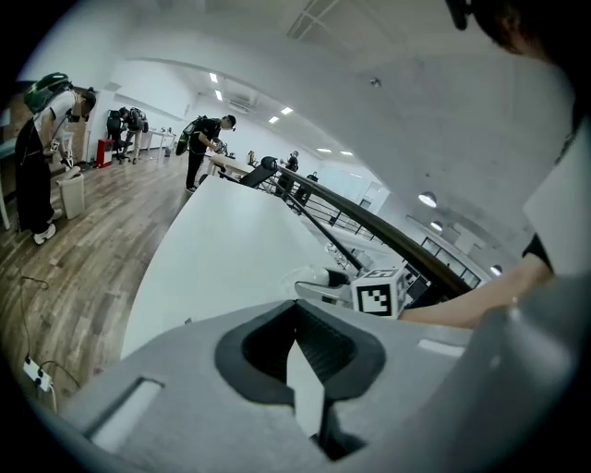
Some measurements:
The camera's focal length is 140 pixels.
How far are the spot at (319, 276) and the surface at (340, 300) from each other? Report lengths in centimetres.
9.1 centimetres.

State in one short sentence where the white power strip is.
The white power strip is on the floor, at the left of the view.

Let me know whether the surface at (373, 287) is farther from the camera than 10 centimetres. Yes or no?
Yes.

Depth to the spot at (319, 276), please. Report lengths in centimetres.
30.0 centimetres.

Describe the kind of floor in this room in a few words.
wood-look plank flooring

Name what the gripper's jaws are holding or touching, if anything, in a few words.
a thin, flat white piece

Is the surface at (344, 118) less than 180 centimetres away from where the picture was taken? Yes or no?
No.

